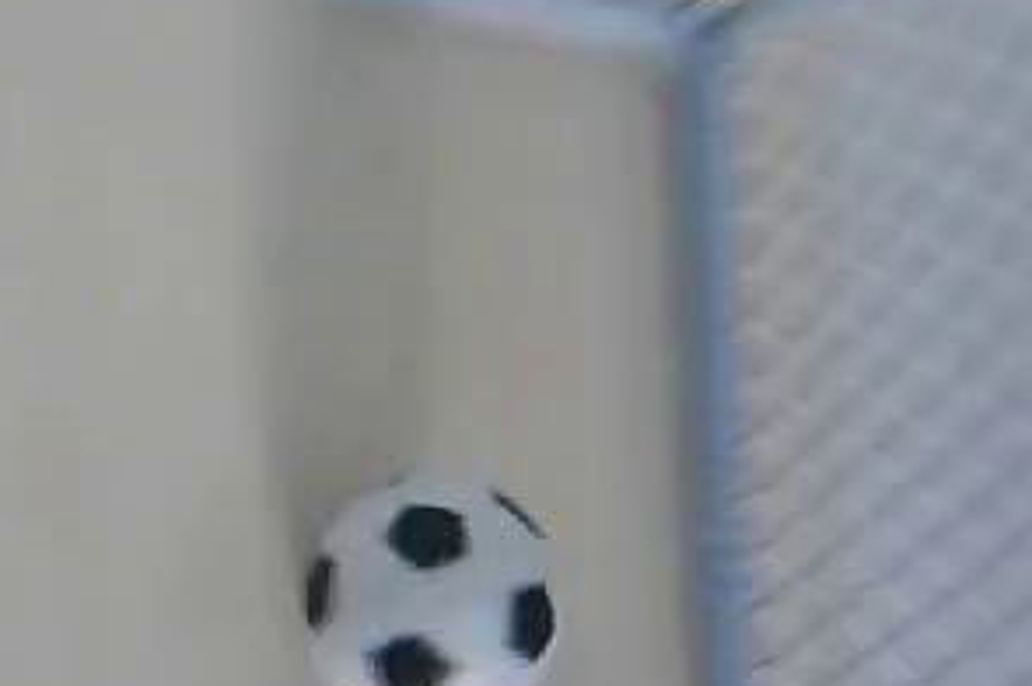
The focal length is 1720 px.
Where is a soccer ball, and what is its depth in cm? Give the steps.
Position in the image: (428, 607)
Opposite edges: (310, 619), (546, 586)
Size in pixels = √((546 - 310)² + (619 - 586)²) = 238 px
Physical size ≈ 2.9 cm
Distance = focal length · physical size / size in pixels = 1720 · 2.9 / 238 = 21.0 cm
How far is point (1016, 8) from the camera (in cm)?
27.7
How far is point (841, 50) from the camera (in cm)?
28.7
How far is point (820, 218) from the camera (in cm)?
29.9
